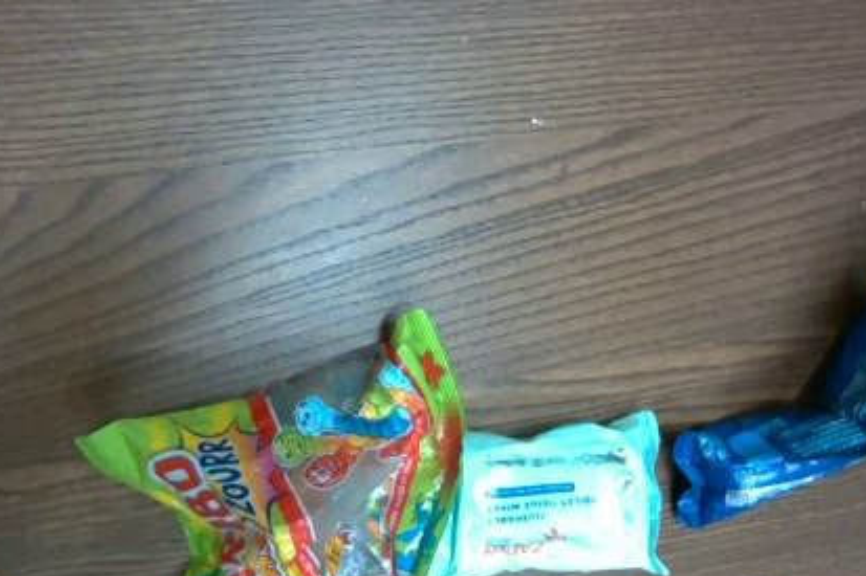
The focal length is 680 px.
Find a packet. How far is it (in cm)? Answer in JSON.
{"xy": [558, 505], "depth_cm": 33.3}
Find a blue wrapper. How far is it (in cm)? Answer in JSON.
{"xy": [760, 453], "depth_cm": 34.8}
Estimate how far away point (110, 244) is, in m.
0.308
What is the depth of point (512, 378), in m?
0.353
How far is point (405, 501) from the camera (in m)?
0.320
